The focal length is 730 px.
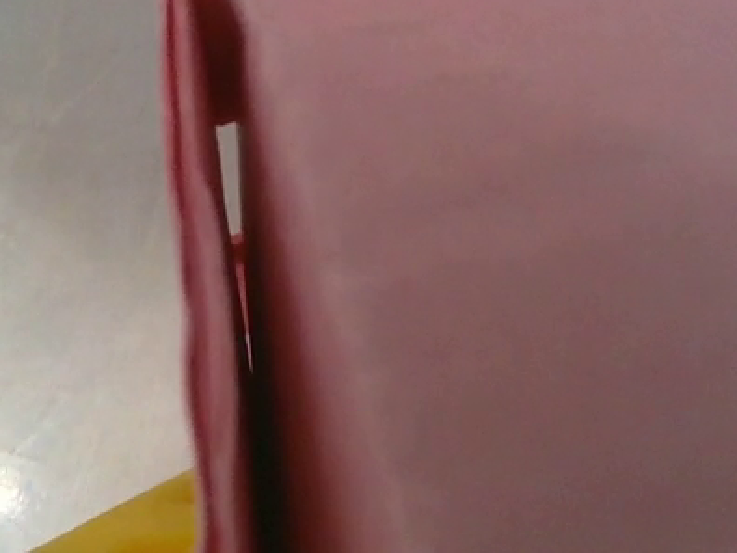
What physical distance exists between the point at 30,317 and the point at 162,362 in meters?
0.025

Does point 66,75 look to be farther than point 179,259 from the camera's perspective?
No

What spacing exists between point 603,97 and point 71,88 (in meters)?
0.087

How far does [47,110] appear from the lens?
0.097 m

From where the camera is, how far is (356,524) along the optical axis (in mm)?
74

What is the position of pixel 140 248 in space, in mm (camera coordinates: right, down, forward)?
(-36, -4, 113)

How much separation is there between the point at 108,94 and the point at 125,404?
55mm

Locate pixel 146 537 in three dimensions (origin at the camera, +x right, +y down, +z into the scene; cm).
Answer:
(-2.2, 2.5, 7.0)

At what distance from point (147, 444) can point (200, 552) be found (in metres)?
0.065

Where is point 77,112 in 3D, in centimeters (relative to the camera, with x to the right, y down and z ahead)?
(-4.2, -2.3, 9.9)

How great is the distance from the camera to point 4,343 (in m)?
0.109

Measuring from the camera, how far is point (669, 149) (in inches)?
5.02

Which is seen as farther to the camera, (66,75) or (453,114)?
(453,114)

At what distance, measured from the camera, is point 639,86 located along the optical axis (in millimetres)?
130

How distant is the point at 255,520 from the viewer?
7.4 cm

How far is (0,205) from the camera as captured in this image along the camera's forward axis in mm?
99

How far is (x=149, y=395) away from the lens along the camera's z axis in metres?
0.127

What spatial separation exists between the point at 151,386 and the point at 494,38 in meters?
0.085

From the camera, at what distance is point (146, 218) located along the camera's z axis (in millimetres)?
112
